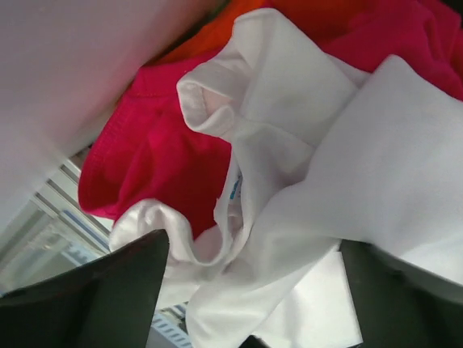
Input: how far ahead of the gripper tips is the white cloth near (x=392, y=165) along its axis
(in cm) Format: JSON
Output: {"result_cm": 1.0}
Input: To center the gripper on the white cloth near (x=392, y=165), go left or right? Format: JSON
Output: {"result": "right"}
